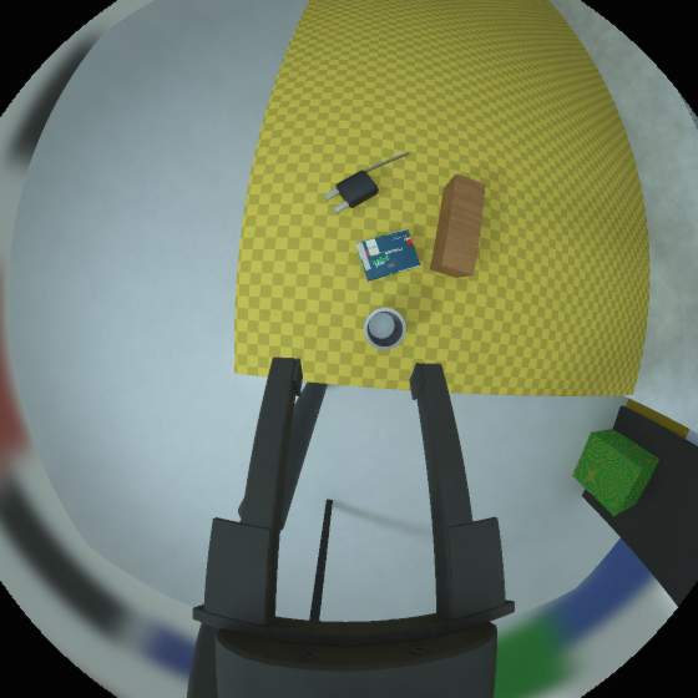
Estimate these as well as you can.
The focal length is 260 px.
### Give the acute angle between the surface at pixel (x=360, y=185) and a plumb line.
Roughly 90 deg

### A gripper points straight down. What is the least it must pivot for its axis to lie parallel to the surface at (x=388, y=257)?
Roughly 90 deg

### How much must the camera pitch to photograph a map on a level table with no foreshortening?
Roughly 11 deg

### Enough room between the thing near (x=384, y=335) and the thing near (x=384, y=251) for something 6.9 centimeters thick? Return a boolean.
False

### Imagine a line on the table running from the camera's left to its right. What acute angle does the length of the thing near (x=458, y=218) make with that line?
Roughly 78 deg

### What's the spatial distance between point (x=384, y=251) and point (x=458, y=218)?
Roughly 9.8 centimeters

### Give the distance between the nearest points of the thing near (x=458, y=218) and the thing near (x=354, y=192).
Roughly 8.5 centimeters

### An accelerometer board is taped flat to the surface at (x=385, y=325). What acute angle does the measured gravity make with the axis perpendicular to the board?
Roughly 1 deg

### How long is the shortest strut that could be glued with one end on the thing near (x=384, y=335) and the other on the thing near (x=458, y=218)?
Roughly 7.2 centimeters

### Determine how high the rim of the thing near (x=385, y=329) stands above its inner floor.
Roughly 3.8 centimeters

